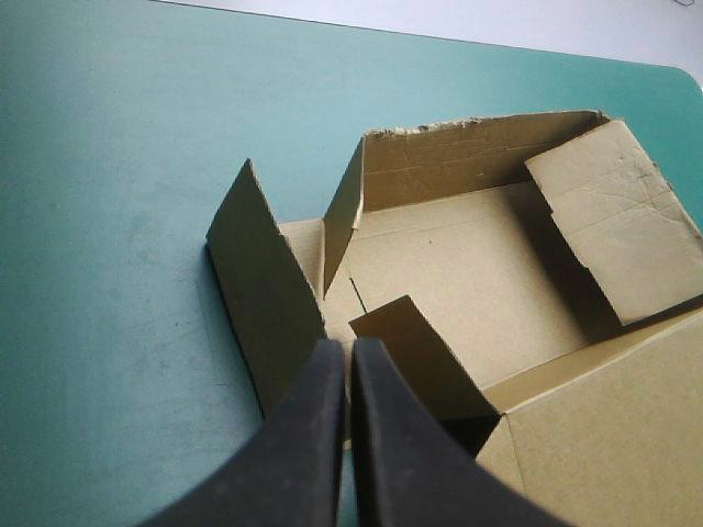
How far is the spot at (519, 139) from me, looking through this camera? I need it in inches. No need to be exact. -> 18
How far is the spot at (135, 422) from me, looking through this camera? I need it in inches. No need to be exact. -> 13
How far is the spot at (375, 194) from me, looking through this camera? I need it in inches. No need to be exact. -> 18
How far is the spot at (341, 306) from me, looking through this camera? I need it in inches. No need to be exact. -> 16
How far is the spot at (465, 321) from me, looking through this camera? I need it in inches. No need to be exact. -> 18
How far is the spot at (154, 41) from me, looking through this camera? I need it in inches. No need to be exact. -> 20
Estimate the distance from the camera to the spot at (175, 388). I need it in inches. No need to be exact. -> 14
